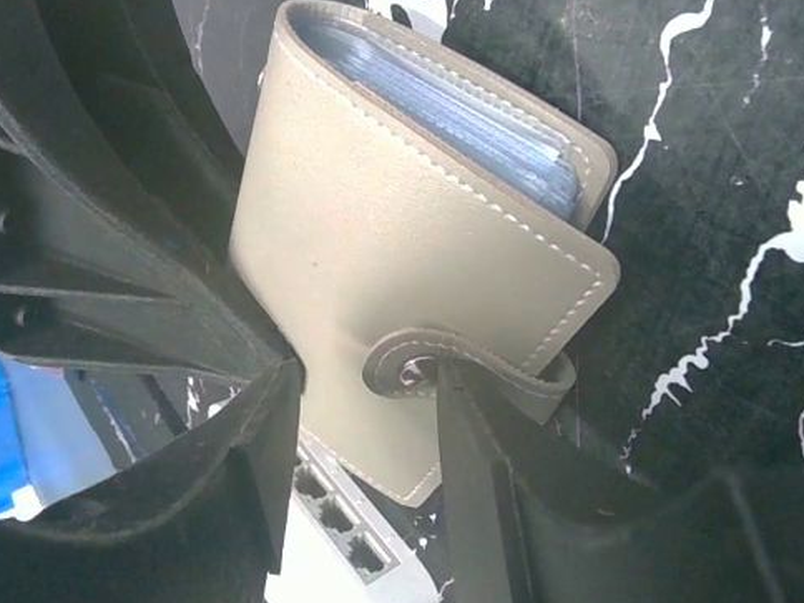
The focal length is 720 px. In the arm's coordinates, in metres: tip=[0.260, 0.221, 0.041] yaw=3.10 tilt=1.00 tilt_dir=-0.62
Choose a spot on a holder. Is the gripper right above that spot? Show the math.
Holder: pixel (386, 241)
Going straight down, the gripper lands at: (384, 367)
Gap right in the picture ≈ 0.000 m
Gap up in the picture ≈ 0.028 m
Picture right, in the arm's axes = (cos(yaw), sin(yaw)) = (cos(3.10), sin(3.10)) = (-0.999, 0.042)
Picture up, in the arm's axes = (-sin(yaw), cos(yaw)) = (-0.042, -0.999)
Move = gap right * picture right + gap up * picture up = 0.000 * (-0.999, 0.042) + 0.028 * (-0.042, -0.999) = (-0.001, -0.028) m
Goal = tip + move = (0.260, 0.221) + (-0.001, -0.028) = (0.259, 0.193) m
Distance to move = sqrt((-0.001)^2 + (-0.028)^2) = 0.028 m
Lined up (within 0.02 m)? 0.028 >= 0.02, so no
